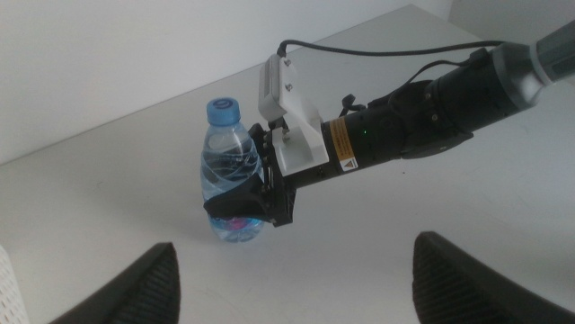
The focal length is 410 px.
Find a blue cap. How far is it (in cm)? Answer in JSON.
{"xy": [222, 106], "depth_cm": 39.2}
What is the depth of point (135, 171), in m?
0.584
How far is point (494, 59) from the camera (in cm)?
32.5
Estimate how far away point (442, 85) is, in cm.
35.2
